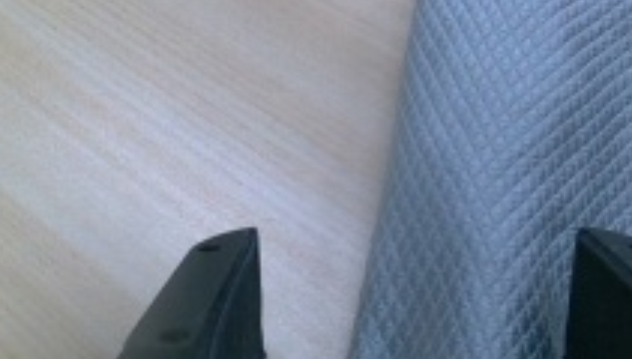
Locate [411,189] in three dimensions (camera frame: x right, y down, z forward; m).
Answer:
(0.018, 0.002, 0.122)

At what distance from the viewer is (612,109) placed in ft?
0.435

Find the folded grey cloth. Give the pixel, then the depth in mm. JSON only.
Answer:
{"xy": [534, 285], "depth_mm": 108}

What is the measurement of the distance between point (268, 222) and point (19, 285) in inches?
1.95

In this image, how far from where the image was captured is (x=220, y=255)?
0.294 ft

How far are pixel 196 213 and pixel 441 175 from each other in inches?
2.02

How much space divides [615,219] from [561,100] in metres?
0.026

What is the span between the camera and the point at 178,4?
0.168m

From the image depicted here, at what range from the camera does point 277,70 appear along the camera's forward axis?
15.6cm

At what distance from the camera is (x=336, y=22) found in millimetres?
164

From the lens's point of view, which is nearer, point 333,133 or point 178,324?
point 178,324

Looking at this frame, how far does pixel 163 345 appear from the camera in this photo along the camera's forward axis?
68 millimetres

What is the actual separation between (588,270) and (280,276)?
0.062 metres

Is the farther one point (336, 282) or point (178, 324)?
point (336, 282)

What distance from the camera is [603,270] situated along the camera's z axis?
0.269ft

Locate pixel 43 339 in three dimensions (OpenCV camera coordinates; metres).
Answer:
(-0.051, 0.030, 0.123)

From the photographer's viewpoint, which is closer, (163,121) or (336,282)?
(336,282)

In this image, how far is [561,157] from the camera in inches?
4.79
